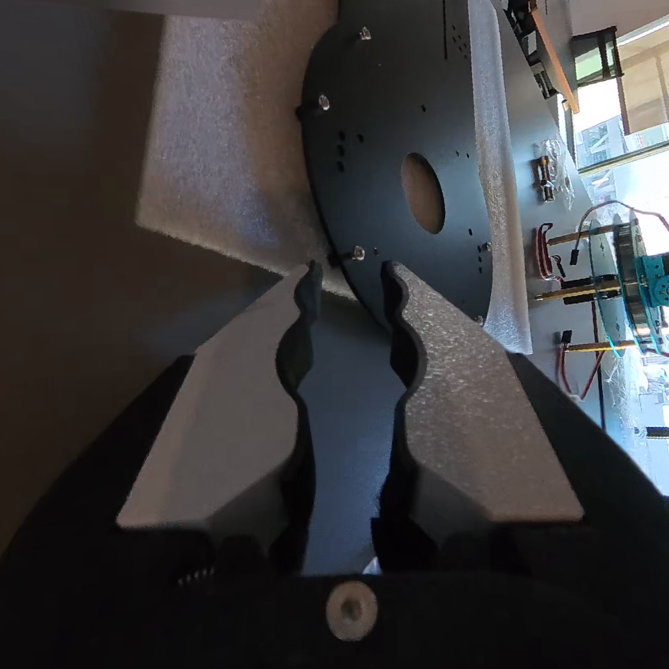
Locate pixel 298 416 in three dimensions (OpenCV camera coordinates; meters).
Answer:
(-0.006, 0.014, 0.082)

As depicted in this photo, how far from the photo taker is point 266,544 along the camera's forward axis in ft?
0.254

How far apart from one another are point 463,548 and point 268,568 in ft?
0.085

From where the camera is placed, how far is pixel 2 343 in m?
0.091

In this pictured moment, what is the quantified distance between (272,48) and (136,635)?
0.556 feet

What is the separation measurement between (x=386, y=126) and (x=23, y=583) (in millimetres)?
189

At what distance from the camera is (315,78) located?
0.516 feet

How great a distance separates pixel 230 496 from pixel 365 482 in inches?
4.20

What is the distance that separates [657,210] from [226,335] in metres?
4.482

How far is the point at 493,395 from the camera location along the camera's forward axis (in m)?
0.083

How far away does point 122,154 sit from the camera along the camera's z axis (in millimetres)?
112

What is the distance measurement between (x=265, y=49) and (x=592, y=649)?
17.7 centimetres

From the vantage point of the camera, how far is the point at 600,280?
32.2 cm

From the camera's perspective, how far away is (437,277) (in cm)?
20.7

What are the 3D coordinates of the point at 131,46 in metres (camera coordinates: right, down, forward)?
(-0.054, -0.078, 0.117)

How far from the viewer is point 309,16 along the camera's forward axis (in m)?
0.171

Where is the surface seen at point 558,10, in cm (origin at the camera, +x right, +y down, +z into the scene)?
(137.7, -197.9, 246.6)

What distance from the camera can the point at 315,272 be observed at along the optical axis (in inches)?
5.13
